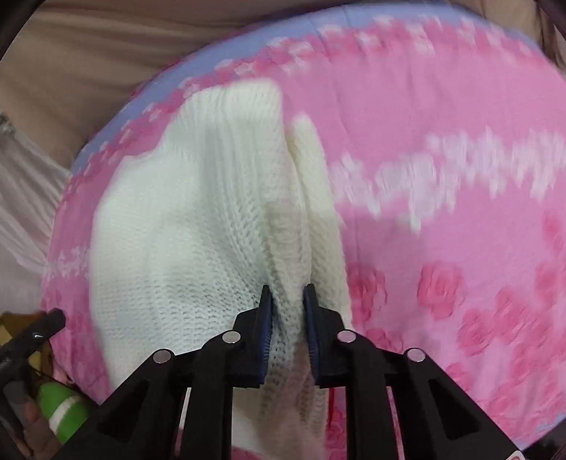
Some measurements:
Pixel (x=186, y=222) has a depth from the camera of 139 mm.
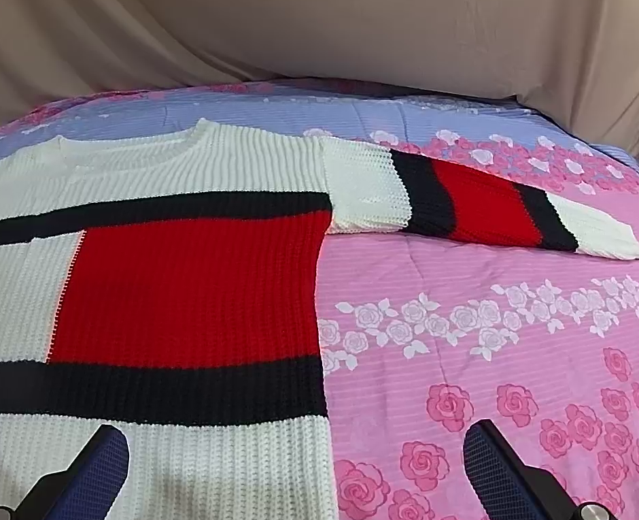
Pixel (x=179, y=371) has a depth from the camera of 278 mm.
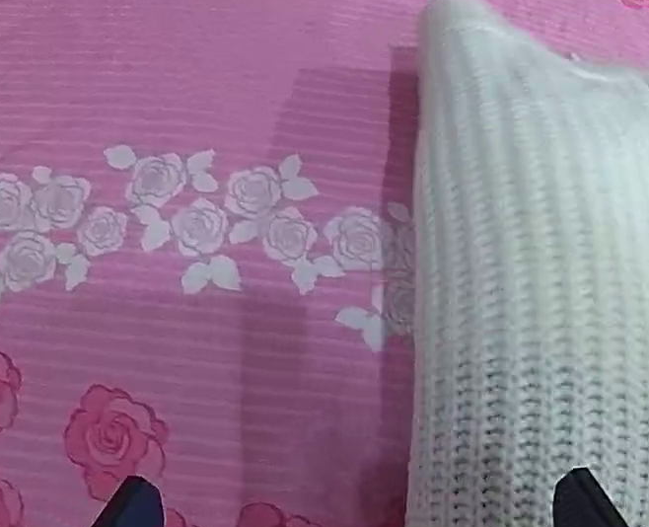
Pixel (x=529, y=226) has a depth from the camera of 177 mm.
